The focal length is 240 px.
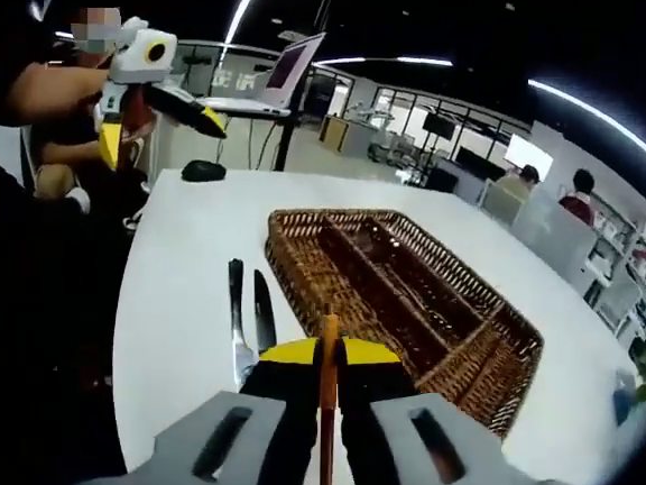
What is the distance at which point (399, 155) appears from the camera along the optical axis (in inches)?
193.26

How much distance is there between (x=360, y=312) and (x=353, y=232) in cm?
16.4

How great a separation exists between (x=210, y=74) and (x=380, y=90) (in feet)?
14.192

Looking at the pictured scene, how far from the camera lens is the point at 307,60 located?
48.1cm

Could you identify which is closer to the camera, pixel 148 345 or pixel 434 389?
pixel 148 345

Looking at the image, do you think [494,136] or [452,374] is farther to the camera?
[494,136]

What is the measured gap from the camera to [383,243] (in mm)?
355

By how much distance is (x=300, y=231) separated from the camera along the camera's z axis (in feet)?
1.105

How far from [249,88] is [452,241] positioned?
5.856 metres

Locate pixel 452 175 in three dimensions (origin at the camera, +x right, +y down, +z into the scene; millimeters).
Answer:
(2395, -1214, 3789)

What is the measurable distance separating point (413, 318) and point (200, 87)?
616.3cm

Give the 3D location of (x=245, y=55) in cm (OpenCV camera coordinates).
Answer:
(-187.3, -438.8, 408.5)

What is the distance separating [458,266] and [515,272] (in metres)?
0.352

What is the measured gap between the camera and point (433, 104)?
183.92 inches

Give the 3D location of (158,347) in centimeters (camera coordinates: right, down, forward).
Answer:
(-14.2, 9.3, 15.5)

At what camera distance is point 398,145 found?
16.044 ft

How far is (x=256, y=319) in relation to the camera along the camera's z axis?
216 mm

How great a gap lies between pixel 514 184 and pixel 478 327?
215.6 centimetres

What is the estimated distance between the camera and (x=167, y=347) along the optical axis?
0.158 m

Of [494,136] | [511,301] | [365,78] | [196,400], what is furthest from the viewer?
[365,78]

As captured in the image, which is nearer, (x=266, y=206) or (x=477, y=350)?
(x=477, y=350)

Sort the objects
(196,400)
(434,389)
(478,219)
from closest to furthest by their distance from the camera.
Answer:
1. (196,400)
2. (434,389)
3. (478,219)

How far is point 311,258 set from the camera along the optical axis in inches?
12.30
